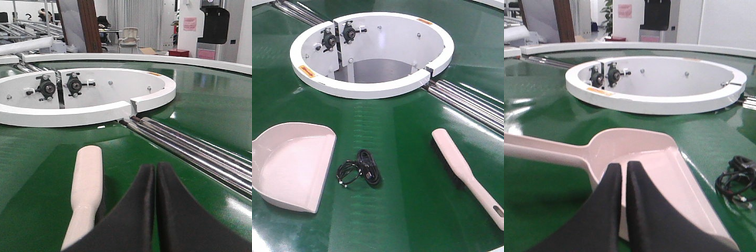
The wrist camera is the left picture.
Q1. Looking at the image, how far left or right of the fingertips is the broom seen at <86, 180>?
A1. 3.3 inches left

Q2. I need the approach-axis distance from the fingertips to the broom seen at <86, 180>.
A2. 6.9 inches

